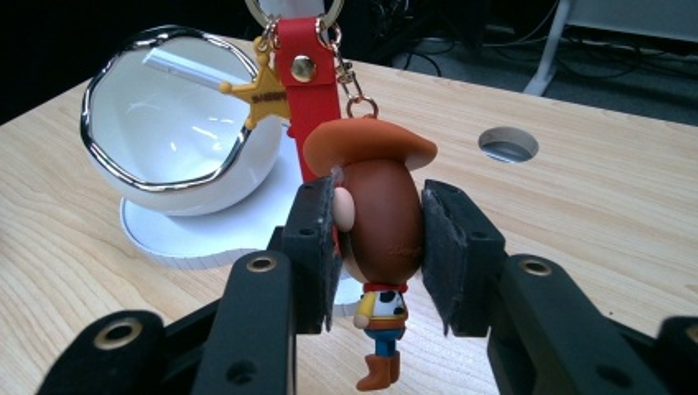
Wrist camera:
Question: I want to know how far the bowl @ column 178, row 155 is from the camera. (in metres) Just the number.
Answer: 0.290

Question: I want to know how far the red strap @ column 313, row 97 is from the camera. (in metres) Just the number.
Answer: 0.171

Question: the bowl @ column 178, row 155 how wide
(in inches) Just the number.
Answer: 5.2

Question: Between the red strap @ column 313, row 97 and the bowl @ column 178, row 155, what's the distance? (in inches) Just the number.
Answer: 6.7

